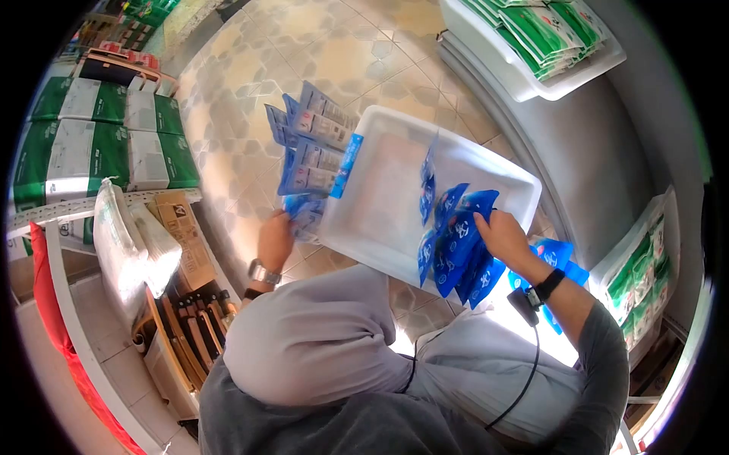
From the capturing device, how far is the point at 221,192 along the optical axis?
71.7 centimetres

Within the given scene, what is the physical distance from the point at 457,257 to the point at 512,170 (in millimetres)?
239

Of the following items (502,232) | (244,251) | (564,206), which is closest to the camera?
(502,232)

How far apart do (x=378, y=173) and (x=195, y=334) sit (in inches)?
24.78

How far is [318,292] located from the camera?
29.5 cm

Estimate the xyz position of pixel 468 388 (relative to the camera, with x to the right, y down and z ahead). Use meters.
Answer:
(0.177, 0.253, 0.297)

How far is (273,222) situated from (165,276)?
337 millimetres

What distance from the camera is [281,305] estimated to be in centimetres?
22.8

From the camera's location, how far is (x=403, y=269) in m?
0.520

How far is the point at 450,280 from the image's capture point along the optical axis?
1.394ft

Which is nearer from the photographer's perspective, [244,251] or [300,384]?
[300,384]

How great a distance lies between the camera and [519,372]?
9.91 inches

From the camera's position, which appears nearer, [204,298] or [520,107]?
[520,107]

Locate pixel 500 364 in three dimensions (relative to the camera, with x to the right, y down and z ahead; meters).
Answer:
(0.242, 0.225, 0.308)

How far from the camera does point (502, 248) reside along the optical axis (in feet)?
1.056

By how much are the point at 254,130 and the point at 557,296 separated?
0.861m

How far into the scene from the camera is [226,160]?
0.690 m

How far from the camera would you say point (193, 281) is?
523mm

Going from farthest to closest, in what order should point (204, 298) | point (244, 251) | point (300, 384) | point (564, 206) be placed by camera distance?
point (244, 251)
point (204, 298)
point (564, 206)
point (300, 384)

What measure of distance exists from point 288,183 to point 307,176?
4.8 centimetres

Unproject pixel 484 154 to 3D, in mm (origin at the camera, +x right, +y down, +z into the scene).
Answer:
(262, -173, 428)

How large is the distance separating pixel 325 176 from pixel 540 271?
1.562 ft

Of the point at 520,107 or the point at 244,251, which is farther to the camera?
the point at 244,251
